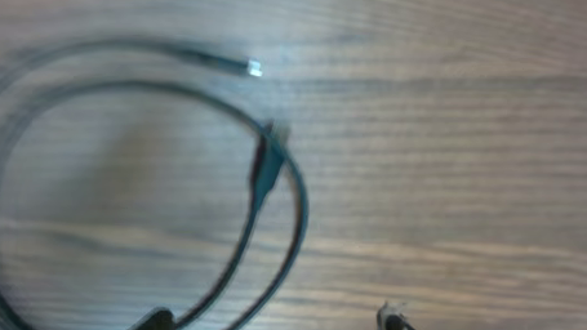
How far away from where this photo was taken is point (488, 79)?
26.9cm

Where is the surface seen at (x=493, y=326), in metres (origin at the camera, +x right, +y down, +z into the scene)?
(0.140, 0.113, 0.290)

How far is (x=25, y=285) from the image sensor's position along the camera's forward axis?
209mm

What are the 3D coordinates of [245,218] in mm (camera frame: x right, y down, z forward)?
(-27, 31, 236)

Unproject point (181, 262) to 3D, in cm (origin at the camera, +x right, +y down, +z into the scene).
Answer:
(-6.3, 5.4, 22.9)

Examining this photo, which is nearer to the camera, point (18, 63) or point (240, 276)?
point (18, 63)

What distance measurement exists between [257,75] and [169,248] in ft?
0.35

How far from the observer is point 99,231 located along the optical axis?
0.22 m

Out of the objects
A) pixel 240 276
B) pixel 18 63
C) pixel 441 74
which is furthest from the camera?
pixel 441 74

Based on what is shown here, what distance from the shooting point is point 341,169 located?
249 mm

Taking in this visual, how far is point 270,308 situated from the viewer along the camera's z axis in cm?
24.6

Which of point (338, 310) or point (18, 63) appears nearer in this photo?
point (18, 63)

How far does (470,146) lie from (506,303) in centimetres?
11.7

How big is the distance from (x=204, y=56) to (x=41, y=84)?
0.08 m

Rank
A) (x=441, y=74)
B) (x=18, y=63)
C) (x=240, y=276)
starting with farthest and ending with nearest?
(x=441, y=74)
(x=240, y=276)
(x=18, y=63)

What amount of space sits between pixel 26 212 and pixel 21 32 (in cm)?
8.8

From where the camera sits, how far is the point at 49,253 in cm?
21.1

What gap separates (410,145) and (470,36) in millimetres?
76

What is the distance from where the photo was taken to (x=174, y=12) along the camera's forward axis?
8.51 inches

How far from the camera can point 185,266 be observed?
0.23 m

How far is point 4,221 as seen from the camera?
204mm

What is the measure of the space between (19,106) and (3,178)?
0.04 metres

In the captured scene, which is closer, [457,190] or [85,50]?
[85,50]
